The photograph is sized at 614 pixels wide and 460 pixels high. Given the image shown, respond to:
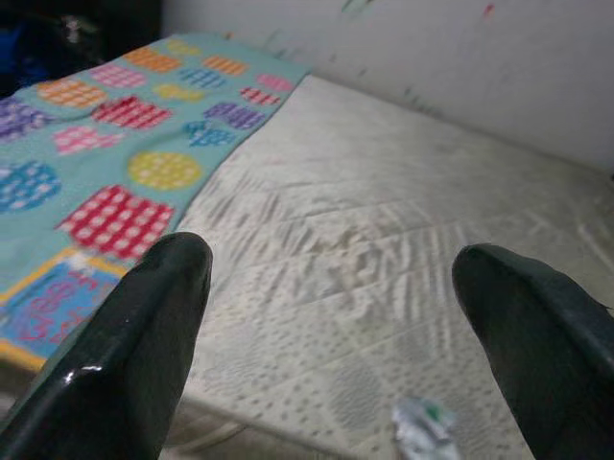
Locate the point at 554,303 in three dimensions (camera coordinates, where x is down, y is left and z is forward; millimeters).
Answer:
(13, -43, 67)

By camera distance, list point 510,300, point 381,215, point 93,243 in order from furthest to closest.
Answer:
1. point 381,215
2. point 93,243
3. point 510,300

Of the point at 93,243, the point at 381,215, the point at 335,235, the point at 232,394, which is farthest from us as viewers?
the point at 381,215

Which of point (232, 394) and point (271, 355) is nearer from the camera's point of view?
point (232, 394)

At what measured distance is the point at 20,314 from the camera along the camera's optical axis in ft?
1.463

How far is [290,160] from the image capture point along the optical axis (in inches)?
36.13

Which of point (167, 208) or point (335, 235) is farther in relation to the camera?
point (335, 235)

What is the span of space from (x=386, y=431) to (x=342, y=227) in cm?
39.2

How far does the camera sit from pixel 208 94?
1070mm

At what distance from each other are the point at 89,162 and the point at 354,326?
0.548 metres

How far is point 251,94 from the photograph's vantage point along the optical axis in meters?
1.159

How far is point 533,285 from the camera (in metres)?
0.073

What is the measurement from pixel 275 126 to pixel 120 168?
17.82 inches

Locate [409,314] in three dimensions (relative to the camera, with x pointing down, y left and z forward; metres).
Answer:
(0.139, -0.161, 0.622)

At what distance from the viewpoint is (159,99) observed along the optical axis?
0.967 m

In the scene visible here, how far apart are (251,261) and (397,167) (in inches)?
23.11

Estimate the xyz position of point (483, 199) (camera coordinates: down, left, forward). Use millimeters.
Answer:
(-76, -470, 1043)

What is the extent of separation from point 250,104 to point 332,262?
626 mm

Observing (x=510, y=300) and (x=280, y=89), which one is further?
(x=280, y=89)

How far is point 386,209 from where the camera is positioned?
861 millimetres

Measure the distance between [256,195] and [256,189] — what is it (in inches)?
0.89

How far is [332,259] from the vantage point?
26.79 inches

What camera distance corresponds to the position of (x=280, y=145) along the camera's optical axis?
965mm
